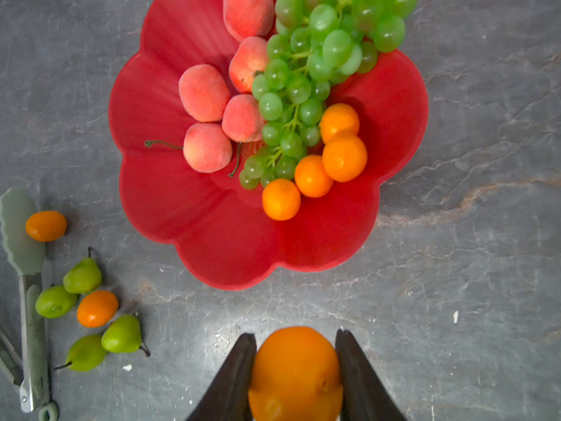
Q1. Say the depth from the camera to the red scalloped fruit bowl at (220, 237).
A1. 20.6 cm

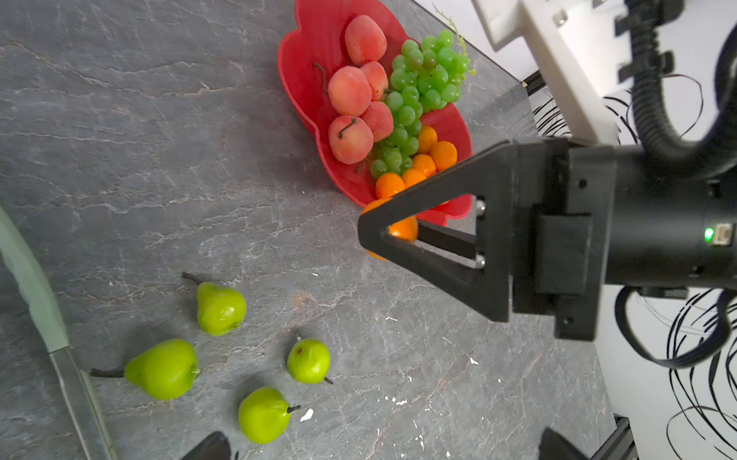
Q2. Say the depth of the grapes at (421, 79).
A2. 38.9 cm

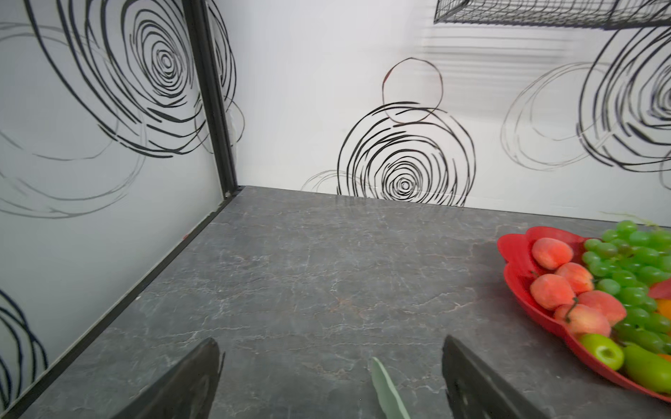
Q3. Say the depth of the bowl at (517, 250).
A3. 35.8 cm

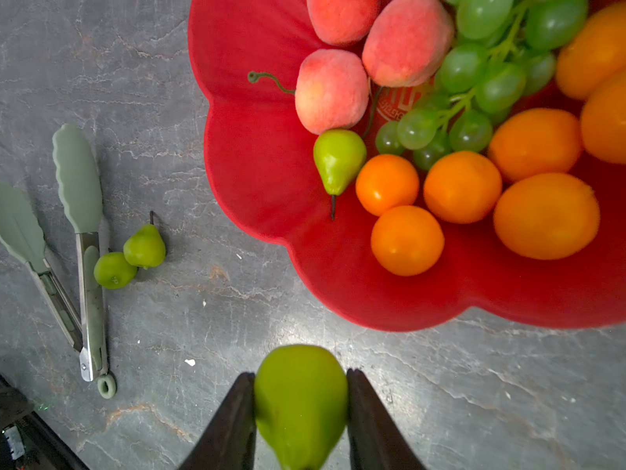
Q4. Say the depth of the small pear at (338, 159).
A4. 14.6 cm

